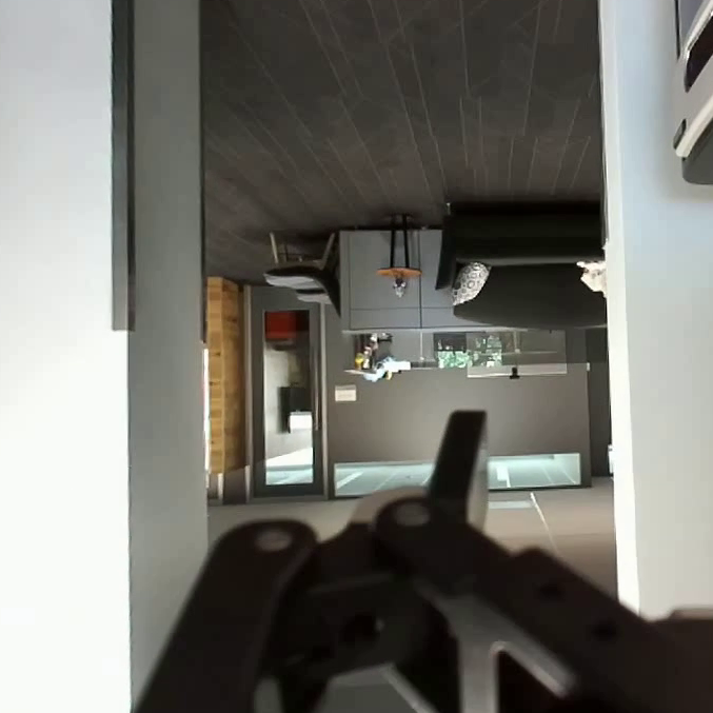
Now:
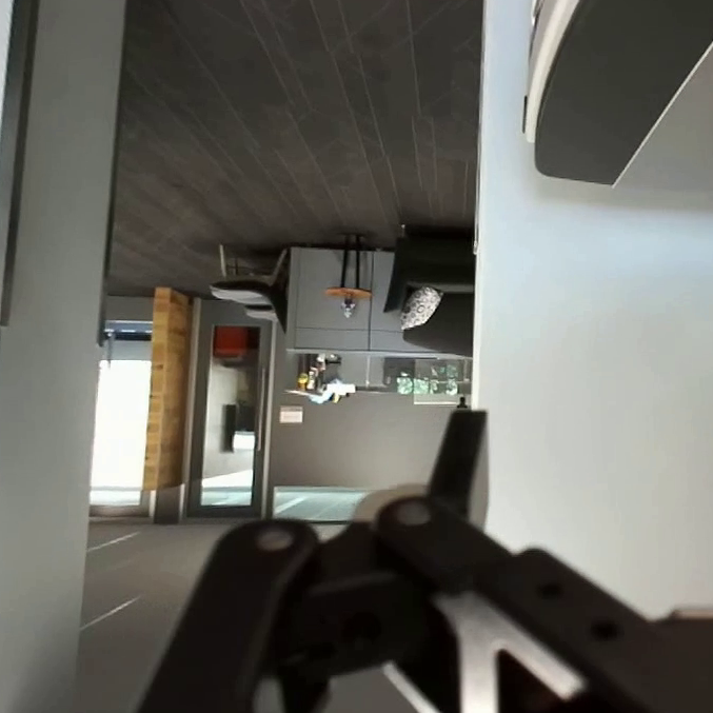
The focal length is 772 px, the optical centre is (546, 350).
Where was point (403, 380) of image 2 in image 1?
[443, 354]
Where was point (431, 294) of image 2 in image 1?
[480, 269]
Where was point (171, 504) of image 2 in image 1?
[238, 486]
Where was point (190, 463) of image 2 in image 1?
[252, 445]
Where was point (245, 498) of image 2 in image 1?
[306, 476]
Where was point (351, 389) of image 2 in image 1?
[405, 366]
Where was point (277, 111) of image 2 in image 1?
[330, 102]
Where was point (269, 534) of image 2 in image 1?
on the gripper
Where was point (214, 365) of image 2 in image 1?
[267, 350]
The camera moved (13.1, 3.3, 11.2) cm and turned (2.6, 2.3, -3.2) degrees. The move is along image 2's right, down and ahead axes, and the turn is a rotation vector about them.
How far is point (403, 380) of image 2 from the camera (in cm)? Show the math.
Same point in image 1: (443, 354)
Lens distortion: small
Without the rotation = (443, 354) rotated by (-2.6, -2.3, 3.2) degrees = (410, 383)
Parallax in x = 410 - 403 = 7 px, too small to triangulate
Estimated depth ~ 674.3 cm
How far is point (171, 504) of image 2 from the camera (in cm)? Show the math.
Same point in image 1: (238, 486)
Lens distortion: small
Without the rotation = (238, 486) rotated by (-2.6, -2.3, 3.2) degrees = (190, 506)
Parallax in x = 190 - 171 = 19 px
Pixels from centre = 190 - 546 = -356 px
Depth = (focal length * move right - pixels from centre * move ahead) / parallax = (772 * 13.1 - (-356) * 11.2) / 19 = (10113.2 - (-3987.2)) / 19 = 14100.4 / 19 = 742.1 cm
